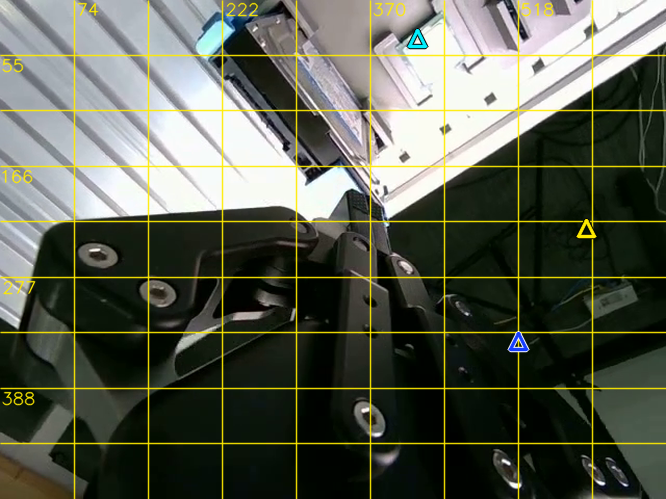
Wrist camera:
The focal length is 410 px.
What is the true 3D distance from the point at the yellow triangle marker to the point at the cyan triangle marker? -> roughly 4.1 ft
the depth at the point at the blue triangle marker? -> roughly 5.0 ft
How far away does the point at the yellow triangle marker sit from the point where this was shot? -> roughly 4.2 ft
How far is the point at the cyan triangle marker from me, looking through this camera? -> roughly 0.9 ft
